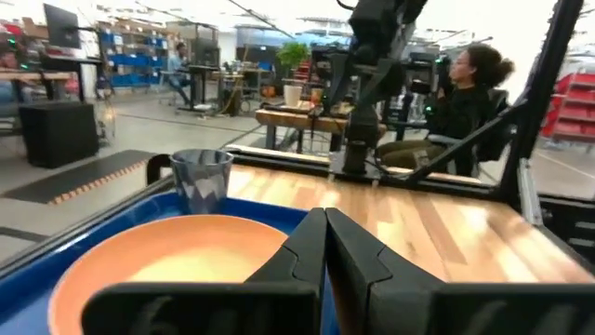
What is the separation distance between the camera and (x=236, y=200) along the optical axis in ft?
1.547

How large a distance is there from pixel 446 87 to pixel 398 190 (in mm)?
1379

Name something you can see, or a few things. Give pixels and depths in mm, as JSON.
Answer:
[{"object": "plate", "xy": [168, 266], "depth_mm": 374}]

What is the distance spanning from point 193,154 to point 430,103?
5.613 ft

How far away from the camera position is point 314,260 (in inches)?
2.62

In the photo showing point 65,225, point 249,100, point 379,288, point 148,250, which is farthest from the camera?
point 249,100

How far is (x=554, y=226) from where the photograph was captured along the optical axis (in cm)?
70.5

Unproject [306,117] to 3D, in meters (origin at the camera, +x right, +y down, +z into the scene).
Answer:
(0.038, -0.304, 1.748)

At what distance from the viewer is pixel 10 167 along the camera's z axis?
2699mm

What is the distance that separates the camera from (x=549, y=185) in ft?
11.041

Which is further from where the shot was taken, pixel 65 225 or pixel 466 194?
pixel 65 225

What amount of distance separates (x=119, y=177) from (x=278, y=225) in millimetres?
2799

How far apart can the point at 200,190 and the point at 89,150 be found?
3.385 m

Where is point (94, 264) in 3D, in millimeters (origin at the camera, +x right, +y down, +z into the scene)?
(-220, 101, 319)

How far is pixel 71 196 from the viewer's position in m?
2.311

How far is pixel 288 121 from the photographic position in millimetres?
1775

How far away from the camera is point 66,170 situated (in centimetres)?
276.1

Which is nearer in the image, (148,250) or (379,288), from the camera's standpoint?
(379,288)
